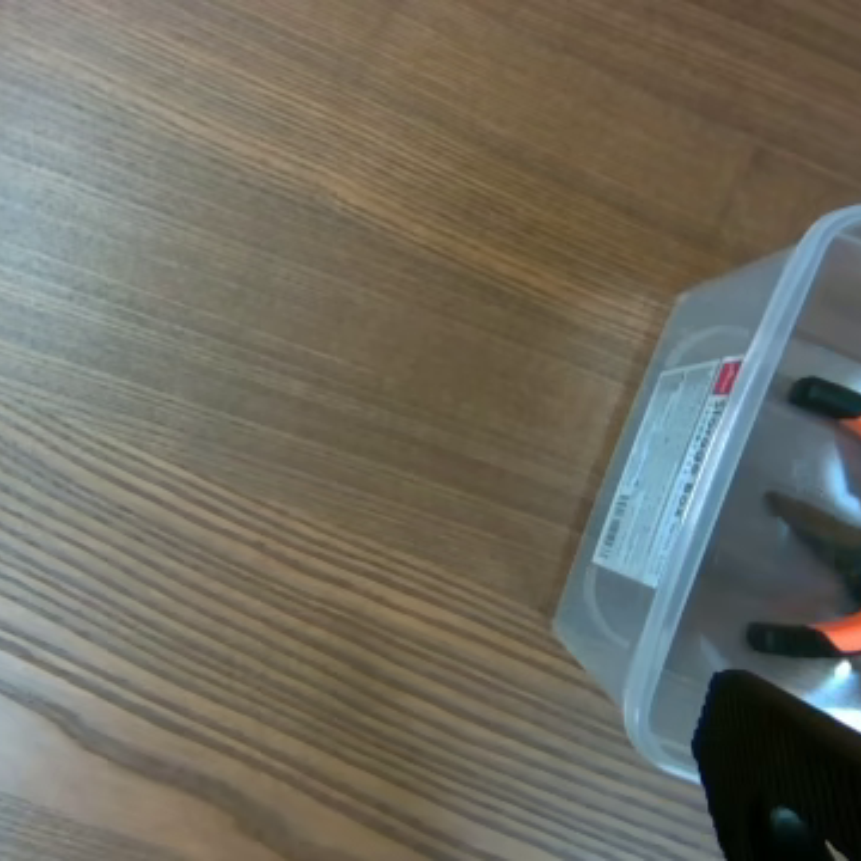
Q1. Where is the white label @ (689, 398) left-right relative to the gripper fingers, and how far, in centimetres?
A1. 12.2 cm right.

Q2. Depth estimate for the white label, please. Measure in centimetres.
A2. Around 26.8 cm.

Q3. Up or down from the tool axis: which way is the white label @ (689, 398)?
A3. Down.

